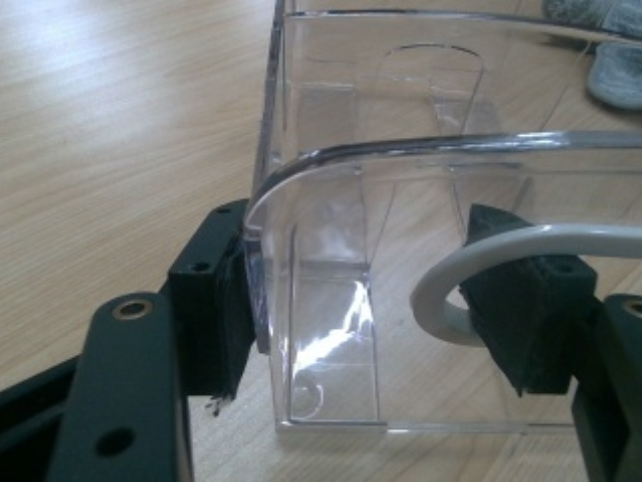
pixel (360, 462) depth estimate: 0.164 metres
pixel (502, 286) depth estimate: 0.091 metres
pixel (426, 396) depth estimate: 0.181 metres
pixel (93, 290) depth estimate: 0.201 metres
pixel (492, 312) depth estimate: 0.095 metres
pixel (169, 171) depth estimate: 0.250 metres
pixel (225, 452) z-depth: 0.163 metres
